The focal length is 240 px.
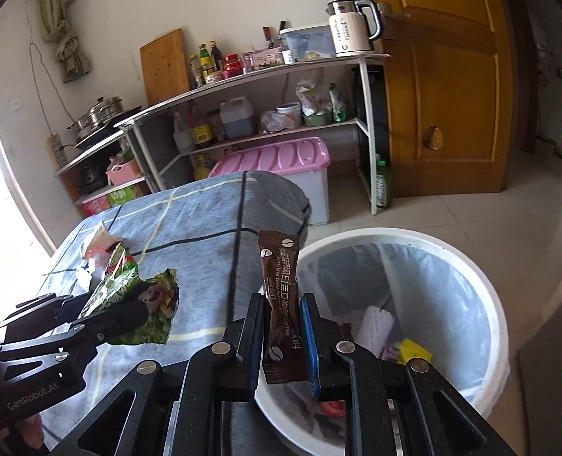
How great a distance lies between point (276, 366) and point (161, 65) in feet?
5.044

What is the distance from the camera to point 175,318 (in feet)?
0.746

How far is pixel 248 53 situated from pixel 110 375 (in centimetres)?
134.2

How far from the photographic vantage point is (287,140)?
122.6cm

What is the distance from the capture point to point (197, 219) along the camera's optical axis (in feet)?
1.241

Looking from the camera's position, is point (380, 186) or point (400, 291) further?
point (380, 186)

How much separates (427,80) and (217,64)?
1.030 metres

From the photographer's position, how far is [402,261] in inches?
10.30

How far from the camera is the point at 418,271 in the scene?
25.1 centimetres

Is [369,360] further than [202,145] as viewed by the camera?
No

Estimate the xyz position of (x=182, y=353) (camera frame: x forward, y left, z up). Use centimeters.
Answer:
(19.1, 9.2, -11.6)

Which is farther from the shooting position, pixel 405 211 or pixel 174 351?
pixel 405 211

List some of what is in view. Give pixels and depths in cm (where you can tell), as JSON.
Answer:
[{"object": "blue tablecloth", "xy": [202, 228], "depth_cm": 34.7}, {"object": "white trash bin", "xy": [495, 315]}, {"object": "brown coffee sachet", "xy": [281, 307], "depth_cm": 11.2}]

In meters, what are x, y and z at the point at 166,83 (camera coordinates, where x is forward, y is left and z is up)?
(1.095, 0.646, 0.833)

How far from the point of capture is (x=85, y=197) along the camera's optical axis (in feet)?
3.795

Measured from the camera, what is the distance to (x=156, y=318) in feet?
0.434

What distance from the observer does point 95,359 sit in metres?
0.190

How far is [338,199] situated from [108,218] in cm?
105.8
